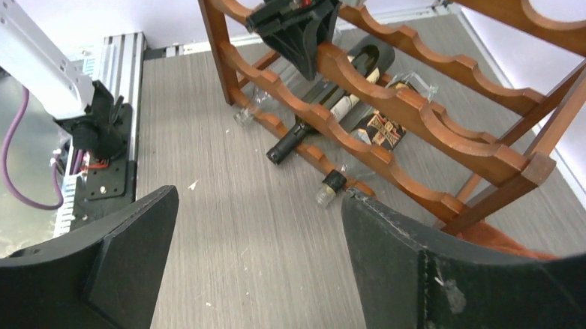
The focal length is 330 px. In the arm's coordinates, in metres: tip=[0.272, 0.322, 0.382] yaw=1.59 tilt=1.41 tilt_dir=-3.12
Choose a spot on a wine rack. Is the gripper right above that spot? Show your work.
Wine rack: at (516, 171)
Where the gripper would land: (268, 297)
Offset right in the picture: about 0.203 m
Offset up in the picture: about 0.057 m
Picture right, in the arm's axes = (cos(yaw), sin(yaw)) = (cos(1.59), sin(1.59)) = (-0.019, 1.000)
Picture up, in the arm's axes = (-sin(yaw), cos(yaw)) = (-1.000, -0.019)
Move = offset right * picture right + offset up * picture up = 0.203 * (-0.019, 1.000) + 0.057 * (-1.000, -0.019) = (-0.061, 0.202) m
Target = tip + move = (0.272, 0.322) + (-0.061, 0.202) = (0.211, 0.524) m
Distance to move = sqrt((-0.061)^2 + 0.202^2) = 0.211 m
Lined up (within 0.02 m)? 0.211 >= 0.02, so no
